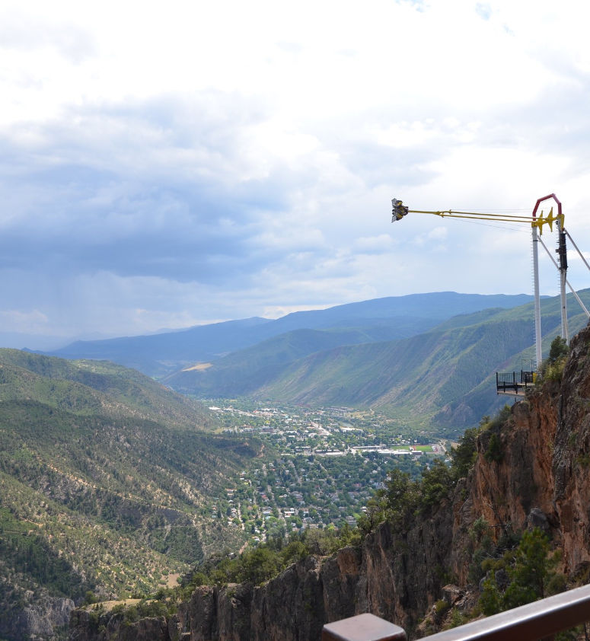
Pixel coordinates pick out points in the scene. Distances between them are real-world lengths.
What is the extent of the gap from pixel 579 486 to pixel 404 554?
19.8 metres

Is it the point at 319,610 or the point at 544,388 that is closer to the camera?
the point at 544,388

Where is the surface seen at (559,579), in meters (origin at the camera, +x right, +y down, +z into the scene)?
(7.82, 7.67, 15.99)

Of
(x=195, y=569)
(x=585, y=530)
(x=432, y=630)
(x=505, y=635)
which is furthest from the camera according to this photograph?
(x=195, y=569)

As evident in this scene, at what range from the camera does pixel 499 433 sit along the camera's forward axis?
28328 millimetres

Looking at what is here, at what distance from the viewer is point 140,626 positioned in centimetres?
5650

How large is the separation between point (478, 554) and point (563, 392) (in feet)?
29.0

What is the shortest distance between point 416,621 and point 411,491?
31.1 ft

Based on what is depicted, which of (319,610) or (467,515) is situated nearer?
(467,515)

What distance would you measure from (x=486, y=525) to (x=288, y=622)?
77.1 feet

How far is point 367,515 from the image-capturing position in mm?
45625

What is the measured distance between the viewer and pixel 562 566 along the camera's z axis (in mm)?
18906

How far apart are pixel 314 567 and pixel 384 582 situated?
8955 millimetres

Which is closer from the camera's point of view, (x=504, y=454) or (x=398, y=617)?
(x=504, y=454)

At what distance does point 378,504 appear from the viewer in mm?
44938

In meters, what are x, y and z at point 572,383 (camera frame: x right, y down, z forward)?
(10.74, 2.43, 20.94)

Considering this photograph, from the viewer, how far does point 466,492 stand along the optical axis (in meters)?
32.0

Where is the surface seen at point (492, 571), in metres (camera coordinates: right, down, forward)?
(8.04, 10.23, 22.03)

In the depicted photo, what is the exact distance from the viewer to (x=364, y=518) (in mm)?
44719

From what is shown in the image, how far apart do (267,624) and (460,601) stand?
80.6ft

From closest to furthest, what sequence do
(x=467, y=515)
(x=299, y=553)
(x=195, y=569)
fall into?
(x=467, y=515)
(x=299, y=553)
(x=195, y=569)

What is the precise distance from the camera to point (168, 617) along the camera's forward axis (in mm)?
56438

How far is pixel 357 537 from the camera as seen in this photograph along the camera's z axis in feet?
146
